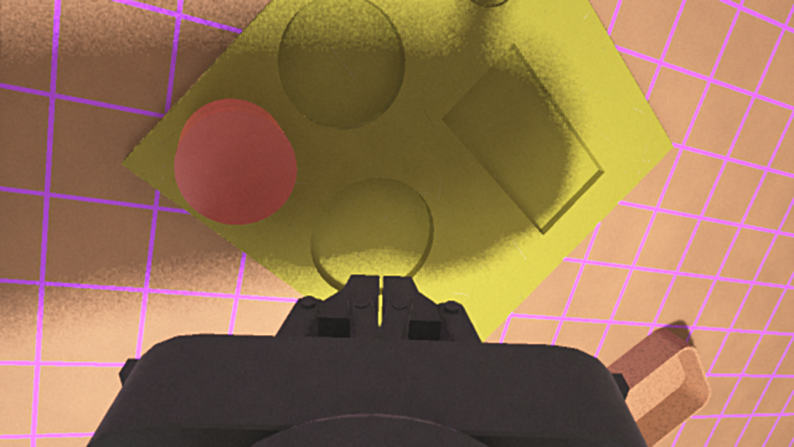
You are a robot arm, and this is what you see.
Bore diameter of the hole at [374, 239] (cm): 5
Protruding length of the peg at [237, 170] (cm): 3
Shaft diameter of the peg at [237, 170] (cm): 4
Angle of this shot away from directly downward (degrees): 28
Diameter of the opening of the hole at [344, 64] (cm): 5
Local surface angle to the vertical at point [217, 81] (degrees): 90
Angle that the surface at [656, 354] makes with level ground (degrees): 90
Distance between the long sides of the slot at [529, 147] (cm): 4
